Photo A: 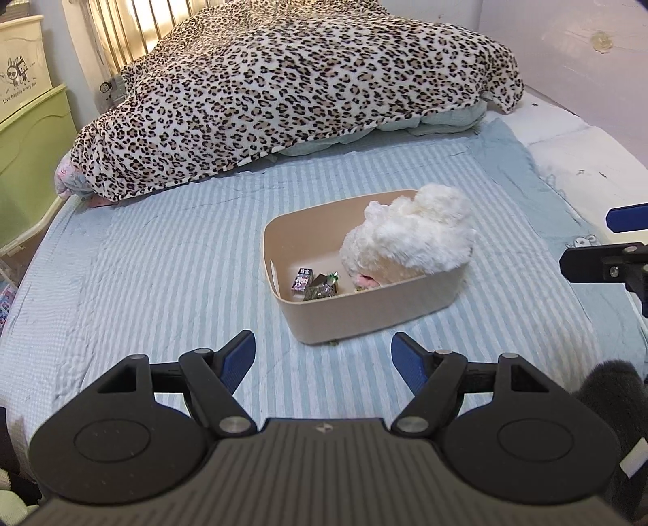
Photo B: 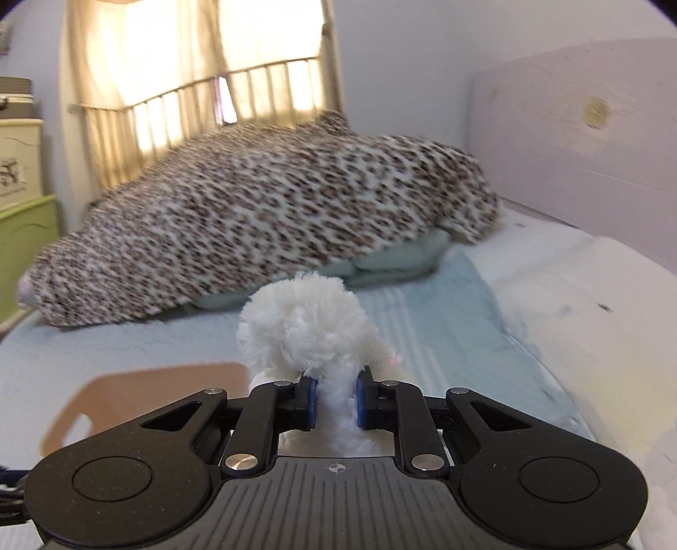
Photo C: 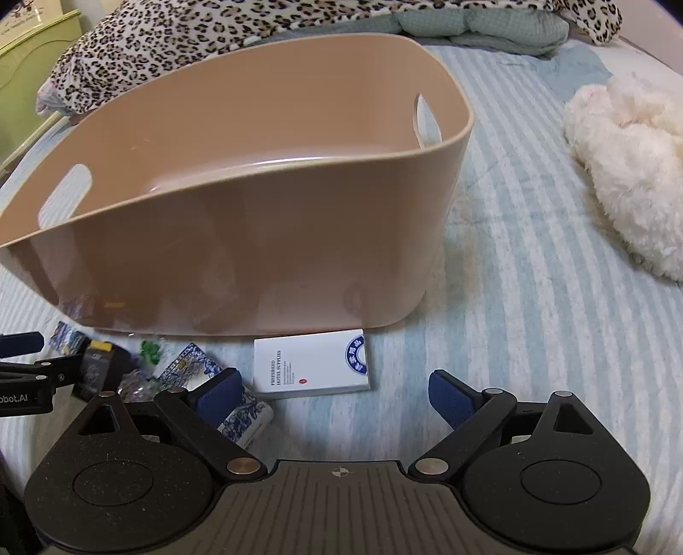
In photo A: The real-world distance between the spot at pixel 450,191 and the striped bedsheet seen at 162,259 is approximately 23.2 inches.
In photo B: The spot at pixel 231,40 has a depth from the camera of 52.9 inches.
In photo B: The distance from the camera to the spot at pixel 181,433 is 2.5 inches.
